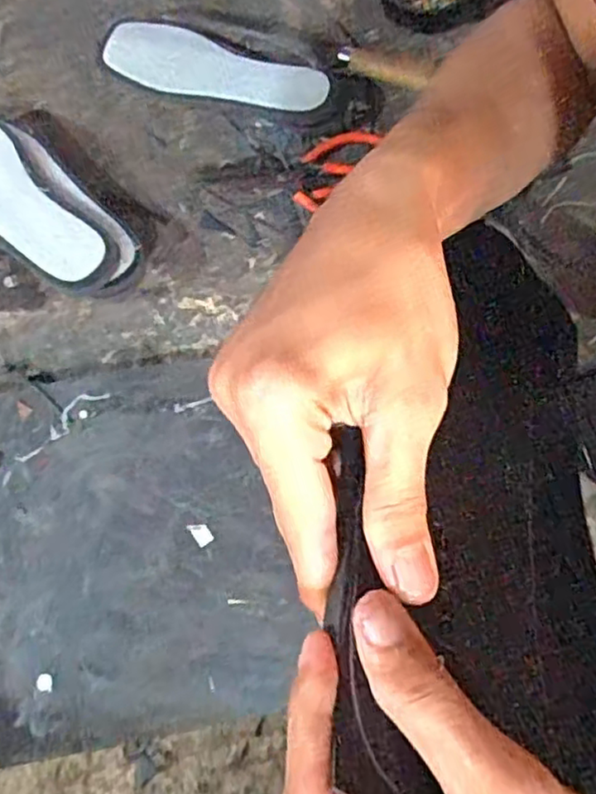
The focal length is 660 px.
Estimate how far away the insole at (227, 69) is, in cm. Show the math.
Edges: (103, 43), (327, 98)
Actual size: about 24.0 cm
Size in the image = sqrt((327 - 103)^2 + (98 - 43)^2) = 231 px
Distance from the camera = focal length * actual size / size in the image = 660 * 24.0 / 231 = 68.6 cm
